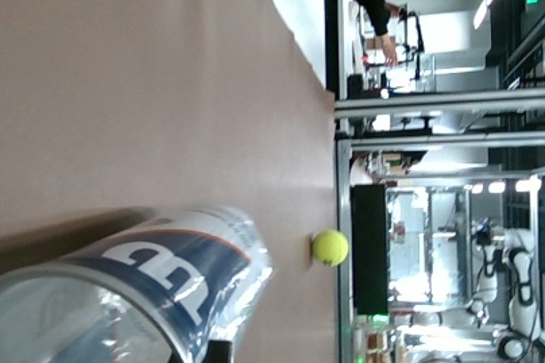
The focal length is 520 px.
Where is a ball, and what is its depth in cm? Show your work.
Location: (329, 247)
Endpoints: (330, 230), (330, 265)
Apparent span = 265 - 230 = 35 px
Actual span: about 6.5 cm
Distance = focal length * actual span / apparent span = 520 * 6.5 / 35 = 96.6 cm
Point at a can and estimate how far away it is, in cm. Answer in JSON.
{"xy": [72, 331], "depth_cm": 20.0}
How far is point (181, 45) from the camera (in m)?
0.39
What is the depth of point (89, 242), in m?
0.26
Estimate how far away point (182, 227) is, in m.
0.20
